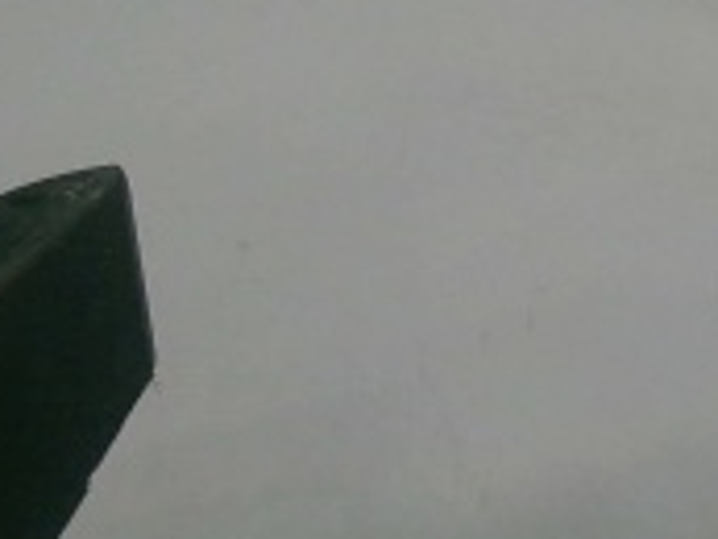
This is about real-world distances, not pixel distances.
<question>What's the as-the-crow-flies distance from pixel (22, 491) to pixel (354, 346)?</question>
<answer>Roughly 0.101 metres</answer>
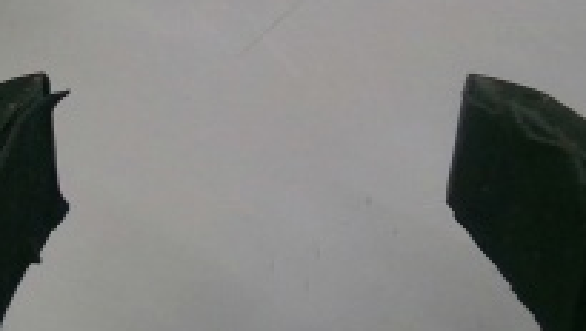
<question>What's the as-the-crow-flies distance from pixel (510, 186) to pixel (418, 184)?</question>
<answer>Roughly 0.098 metres</answer>
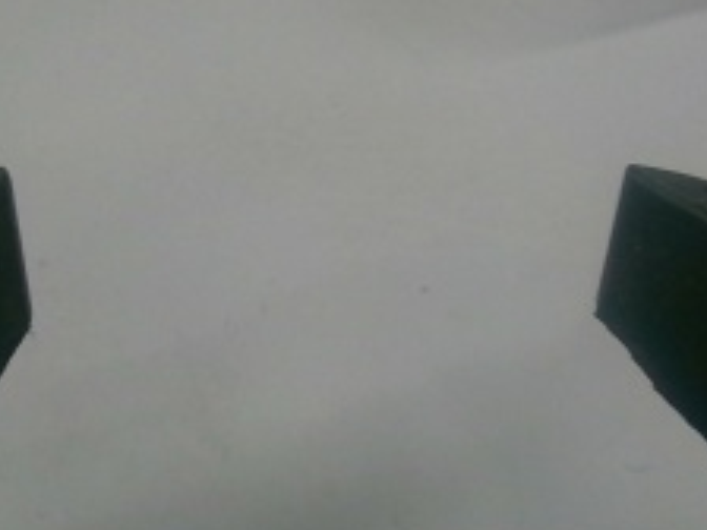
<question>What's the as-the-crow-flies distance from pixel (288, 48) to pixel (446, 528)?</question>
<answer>Roughly 0.191 metres</answer>
